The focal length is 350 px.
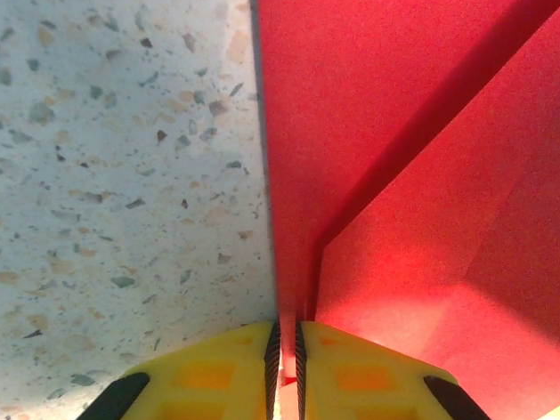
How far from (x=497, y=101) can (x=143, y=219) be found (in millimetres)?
84

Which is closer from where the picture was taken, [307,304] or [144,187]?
[144,187]

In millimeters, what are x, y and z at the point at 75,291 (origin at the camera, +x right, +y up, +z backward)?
(-41, -16, -69)

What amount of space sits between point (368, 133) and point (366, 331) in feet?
0.191

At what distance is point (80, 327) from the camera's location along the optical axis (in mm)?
73

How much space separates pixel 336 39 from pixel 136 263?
6.0 cm

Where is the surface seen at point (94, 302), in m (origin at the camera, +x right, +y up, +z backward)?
(-0.039, -0.019, -0.072)

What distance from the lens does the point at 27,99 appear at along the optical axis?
5.5 centimetres

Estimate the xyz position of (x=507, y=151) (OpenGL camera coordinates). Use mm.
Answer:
(58, 15, -87)

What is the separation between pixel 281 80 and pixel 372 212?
3.8 cm

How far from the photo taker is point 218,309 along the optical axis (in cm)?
8.3

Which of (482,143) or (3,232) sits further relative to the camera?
(482,143)

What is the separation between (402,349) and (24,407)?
100mm

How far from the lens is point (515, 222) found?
0.321 ft

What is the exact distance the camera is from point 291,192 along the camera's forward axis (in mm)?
77

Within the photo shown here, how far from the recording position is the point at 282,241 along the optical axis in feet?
0.266

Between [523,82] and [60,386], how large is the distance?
0.126m

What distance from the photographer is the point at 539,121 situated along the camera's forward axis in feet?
0.281

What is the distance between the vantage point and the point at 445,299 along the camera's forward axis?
0.104 metres

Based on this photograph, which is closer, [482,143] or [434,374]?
[434,374]

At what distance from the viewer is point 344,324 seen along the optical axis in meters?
0.097
